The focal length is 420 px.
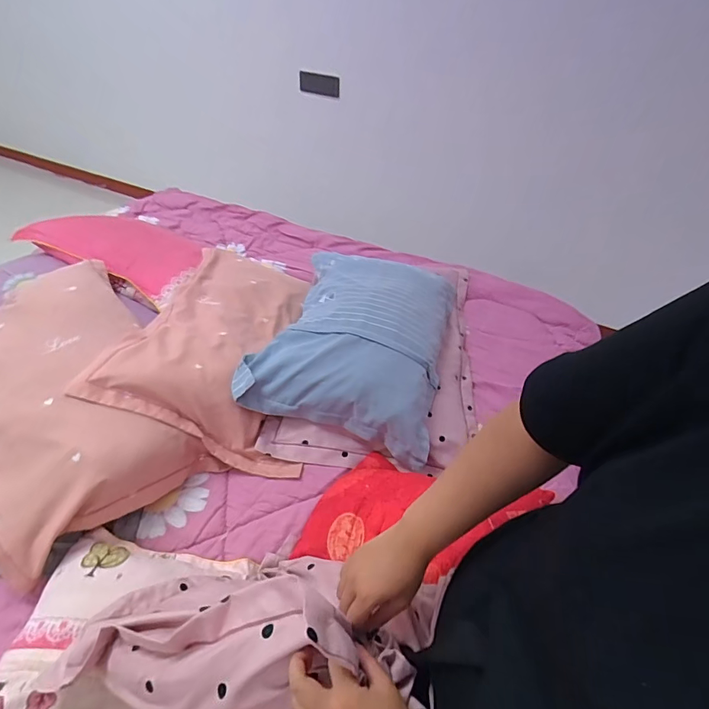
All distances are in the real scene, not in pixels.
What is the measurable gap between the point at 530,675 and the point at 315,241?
1.339 m

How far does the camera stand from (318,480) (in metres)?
0.872

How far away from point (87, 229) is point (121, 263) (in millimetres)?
147

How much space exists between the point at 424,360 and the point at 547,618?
0.643 metres

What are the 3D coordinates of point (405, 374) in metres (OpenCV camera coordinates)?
(0.108, 0.042, 0.901)

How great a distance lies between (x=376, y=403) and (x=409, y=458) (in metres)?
0.133

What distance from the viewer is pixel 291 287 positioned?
1191mm

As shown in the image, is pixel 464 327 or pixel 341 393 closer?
pixel 341 393

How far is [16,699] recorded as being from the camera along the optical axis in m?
0.534

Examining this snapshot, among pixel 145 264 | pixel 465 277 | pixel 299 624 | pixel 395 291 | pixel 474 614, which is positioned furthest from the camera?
pixel 465 277

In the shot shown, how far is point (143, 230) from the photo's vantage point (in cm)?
123.1

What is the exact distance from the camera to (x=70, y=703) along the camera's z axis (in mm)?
533

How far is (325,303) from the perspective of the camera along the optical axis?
103.3cm

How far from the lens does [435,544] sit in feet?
1.444

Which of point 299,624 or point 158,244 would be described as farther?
point 158,244

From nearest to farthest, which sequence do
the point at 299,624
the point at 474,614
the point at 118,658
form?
the point at 474,614, the point at 299,624, the point at 118,658

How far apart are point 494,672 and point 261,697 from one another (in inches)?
9.54

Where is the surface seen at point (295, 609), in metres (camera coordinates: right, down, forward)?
(-0.060, 0.260, 0.429)

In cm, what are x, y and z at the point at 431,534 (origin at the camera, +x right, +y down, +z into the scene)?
(8.0, 18.8, 44.1)

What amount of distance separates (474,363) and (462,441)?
0.266 metres

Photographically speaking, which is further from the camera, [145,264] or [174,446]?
[145,264]

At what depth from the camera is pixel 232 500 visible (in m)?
0.843

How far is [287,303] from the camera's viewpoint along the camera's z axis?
1.135 m
